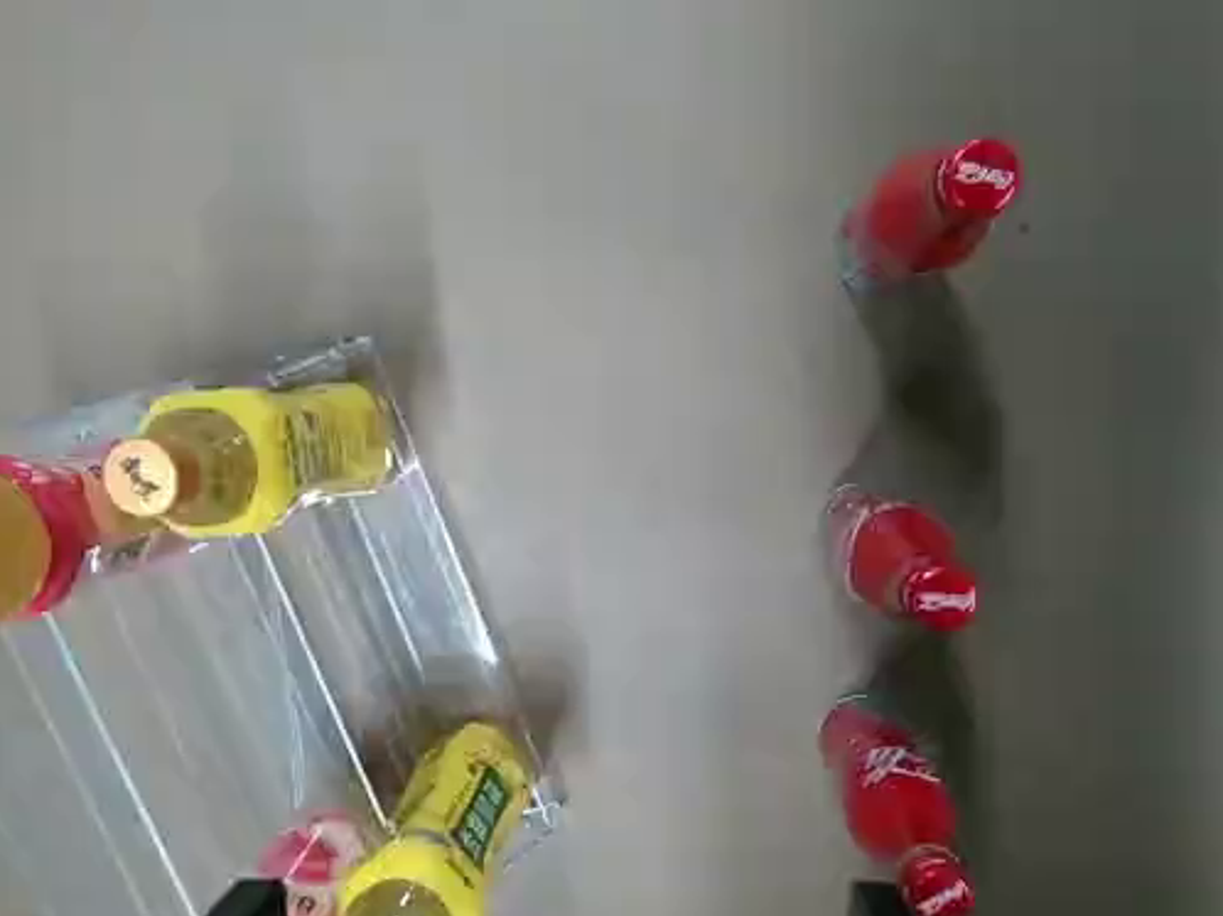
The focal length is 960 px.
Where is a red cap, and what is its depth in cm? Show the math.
Position in the image: (978, 173)
Edge pixels: (979, 138), (979, 217)
Apparent size = 217 - 138 = 79 px
True size ≈ 2.7 cm
Distance from the camera = focal length · true size / apparent size = 960 · 2.7 / 79 = 32.8 cm
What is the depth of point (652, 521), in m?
0.56
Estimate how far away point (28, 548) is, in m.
0.35
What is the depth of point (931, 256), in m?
0.40
